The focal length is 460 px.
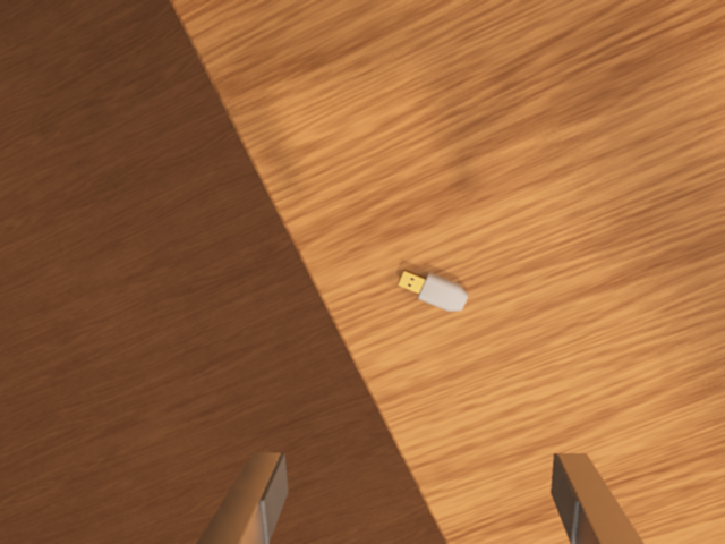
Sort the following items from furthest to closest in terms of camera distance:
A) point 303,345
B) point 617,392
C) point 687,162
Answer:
1. point 303,345
2. point 617,392
3. point 687,162

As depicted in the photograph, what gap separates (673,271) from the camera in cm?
22.3

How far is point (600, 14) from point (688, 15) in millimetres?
39

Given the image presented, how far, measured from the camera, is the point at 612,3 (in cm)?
19.5

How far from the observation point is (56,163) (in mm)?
1194

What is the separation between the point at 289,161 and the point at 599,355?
0.633 ft

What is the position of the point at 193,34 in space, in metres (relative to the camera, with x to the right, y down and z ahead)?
(-0.077, -0.110, 0.223)

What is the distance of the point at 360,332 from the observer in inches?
9.99

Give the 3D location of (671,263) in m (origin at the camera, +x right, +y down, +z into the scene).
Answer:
(0.159, -0.004, 0.222)

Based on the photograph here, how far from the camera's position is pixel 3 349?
1.359 m

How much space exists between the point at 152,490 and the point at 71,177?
90.8 cm

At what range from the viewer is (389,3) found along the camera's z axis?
20.8 cm

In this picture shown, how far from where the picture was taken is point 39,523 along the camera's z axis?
1.520 metres

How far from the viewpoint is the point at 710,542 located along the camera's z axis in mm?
264

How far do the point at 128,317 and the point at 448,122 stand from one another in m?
1.265

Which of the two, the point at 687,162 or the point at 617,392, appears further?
the point at 617,392

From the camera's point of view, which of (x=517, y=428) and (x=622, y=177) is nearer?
(x=622, y=177)
